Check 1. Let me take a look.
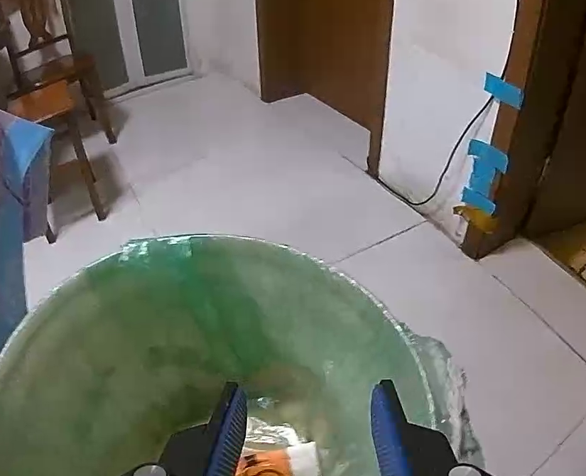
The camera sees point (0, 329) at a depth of 0.3 meters.
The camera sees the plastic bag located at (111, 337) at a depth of 0.3 meters.
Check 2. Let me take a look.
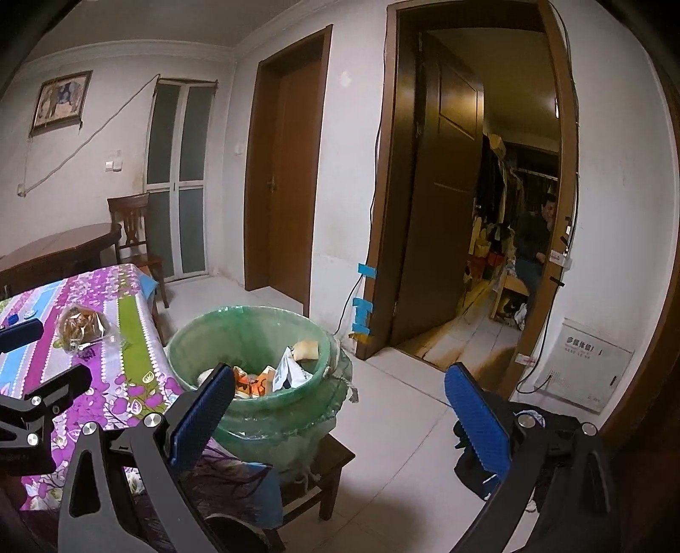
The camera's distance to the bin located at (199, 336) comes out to 0.4 meters.
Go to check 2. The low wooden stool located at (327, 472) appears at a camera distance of 0.4 meters.
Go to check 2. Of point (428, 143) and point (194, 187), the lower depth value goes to point (428, 143).
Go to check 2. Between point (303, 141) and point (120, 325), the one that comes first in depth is point (120, 325).
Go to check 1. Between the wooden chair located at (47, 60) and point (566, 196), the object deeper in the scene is the wooden chair located at (47, 60).
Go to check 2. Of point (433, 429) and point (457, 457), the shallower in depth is point (457, 457).
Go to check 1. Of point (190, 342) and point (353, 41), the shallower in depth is point (190, 342).
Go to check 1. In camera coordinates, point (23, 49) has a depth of 1.8 meters.
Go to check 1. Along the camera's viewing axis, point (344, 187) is 1.6 meters out.
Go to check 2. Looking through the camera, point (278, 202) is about 2.1 meters away.
